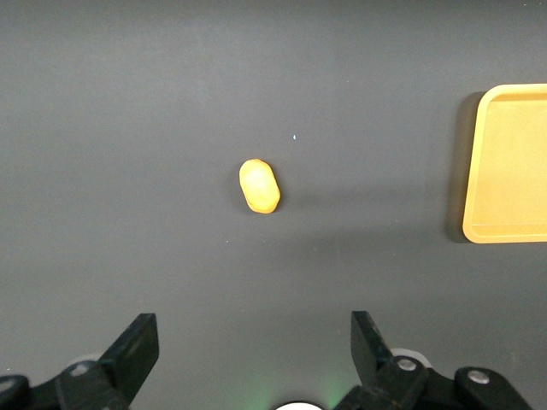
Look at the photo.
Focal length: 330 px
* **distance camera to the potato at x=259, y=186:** 527 mm
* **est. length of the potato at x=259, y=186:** 95 mm
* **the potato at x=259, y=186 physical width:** 58 mm
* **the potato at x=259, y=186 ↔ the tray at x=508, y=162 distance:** 433 mm
